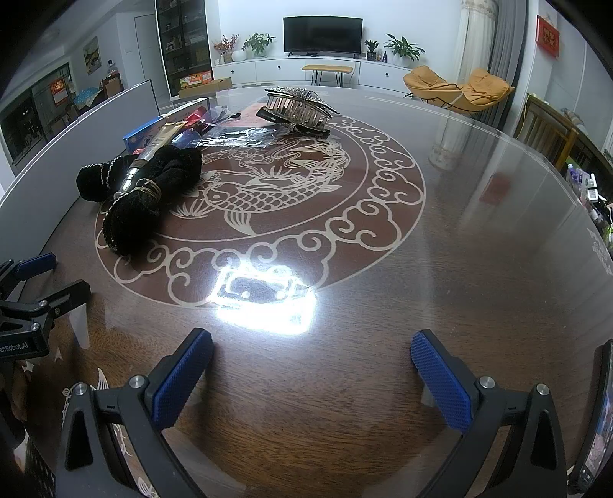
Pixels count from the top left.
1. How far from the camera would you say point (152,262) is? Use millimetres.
Approx. 149 millimetres.
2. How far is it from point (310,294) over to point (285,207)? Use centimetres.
Approx. 7.8 centimetres.
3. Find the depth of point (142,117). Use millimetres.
Approx. 286 millimetres.
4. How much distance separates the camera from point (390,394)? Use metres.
Approx. 0.101 metres.
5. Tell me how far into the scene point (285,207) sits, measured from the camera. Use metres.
Approx. 0.179 metres.
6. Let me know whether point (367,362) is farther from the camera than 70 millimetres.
Yep.
